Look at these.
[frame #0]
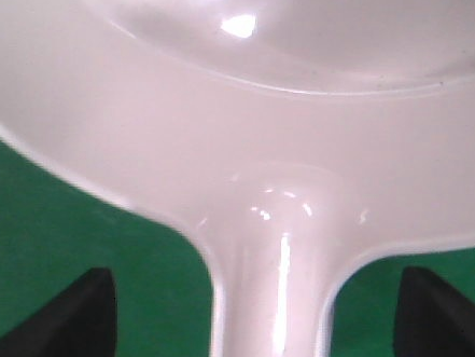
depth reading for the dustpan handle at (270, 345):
12.9 centimetres
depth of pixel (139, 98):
15.1 centimetres
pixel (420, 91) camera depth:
15.6 centimetres
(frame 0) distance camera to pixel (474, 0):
14.8 centimetres
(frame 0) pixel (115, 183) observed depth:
12.6 centimetres
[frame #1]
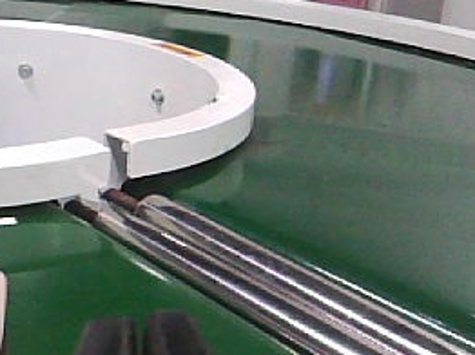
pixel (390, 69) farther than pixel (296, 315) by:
71.3 centimetres
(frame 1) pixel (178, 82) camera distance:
102.9 centimetres
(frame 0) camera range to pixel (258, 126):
15.1 centimetres
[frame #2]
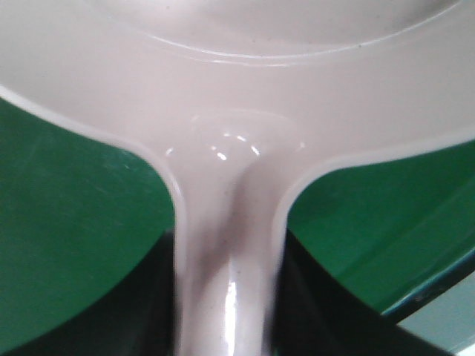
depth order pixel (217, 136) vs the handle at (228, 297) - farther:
pixel (217, 136)
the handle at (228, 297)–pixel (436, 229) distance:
14.1 centimetres
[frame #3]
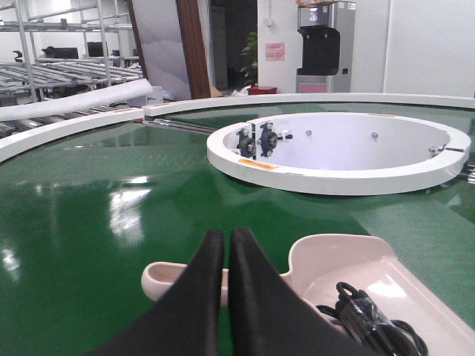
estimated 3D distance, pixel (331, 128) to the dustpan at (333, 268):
78.6 centimetres
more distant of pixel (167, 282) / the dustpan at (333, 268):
the dustpan at (333, 268)
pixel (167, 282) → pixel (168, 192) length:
38.3 centimetres
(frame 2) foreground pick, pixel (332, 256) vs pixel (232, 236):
pixel (232, 236)
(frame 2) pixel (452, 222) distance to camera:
19.0 centimetres
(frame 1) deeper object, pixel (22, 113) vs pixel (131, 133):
pixel (22, 113)
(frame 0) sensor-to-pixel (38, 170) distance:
21.2 centimetres
